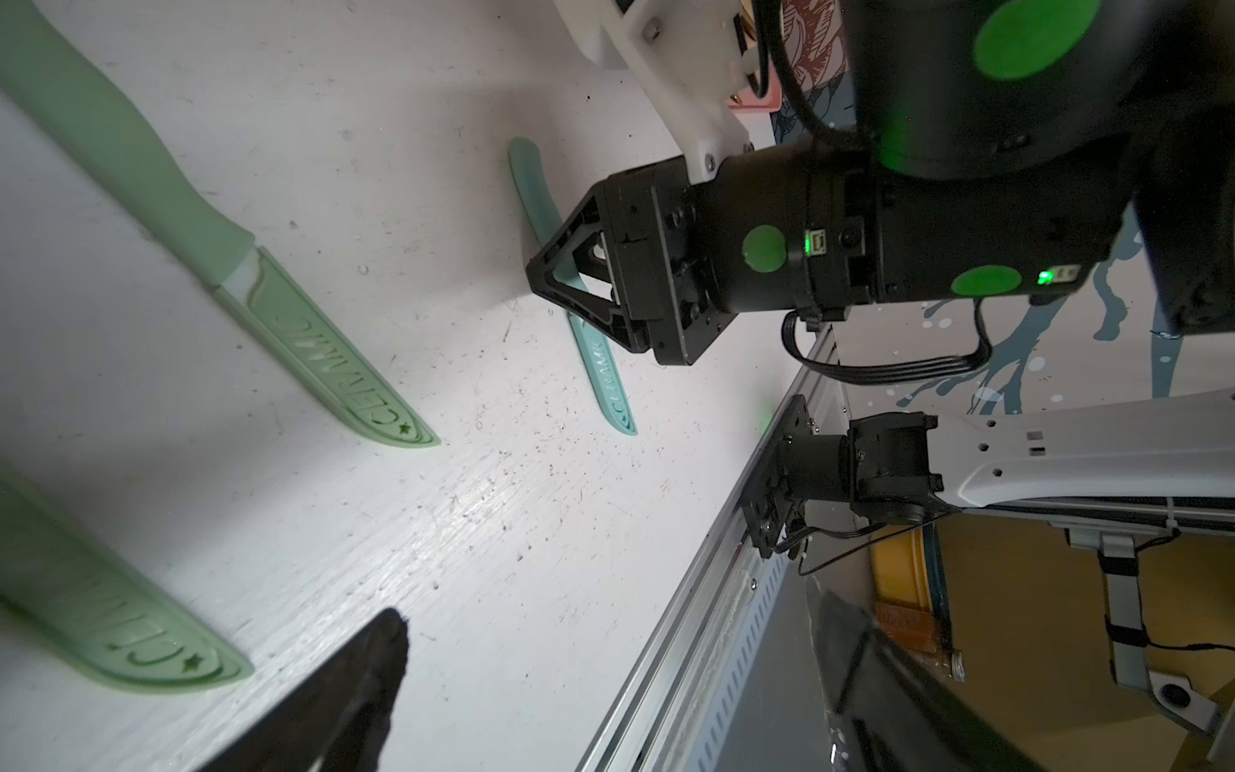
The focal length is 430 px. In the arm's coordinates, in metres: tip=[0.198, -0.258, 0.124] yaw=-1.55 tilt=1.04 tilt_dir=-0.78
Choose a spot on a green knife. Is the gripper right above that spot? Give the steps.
Green knife: at (332, 376)
Going straight down, the gripper lands at: (388, 554)
Gap right in the picture ≈ -0.027 m
Gap up in the picture ≈ 0.060 m
Picture right, in the arm's axes = (cos(yaw), sin(yaw)) = (cos(-1.55), sin(-1.55)) = (0.021, -1.000)
Picture up, in the arm's axes = (-sin(yaw), cos(yaw)) = (1.000, 0.021)
Move = gap right * picture right + gap up * picture up = -0.027 * (0.021, -1.000) + 0.060 * (1.000, 0.021) = (0.059, 0.028) m
Goal = tip + move = (0.198, -0.258) + (0.059, 0.028) = (0.257, -0.230) m
Distance to move = sqrt(0.059^2 + 0.028^2) = 0.065 m
Lined up (within 0.02 m)? 0.065 >= 0.02, so no
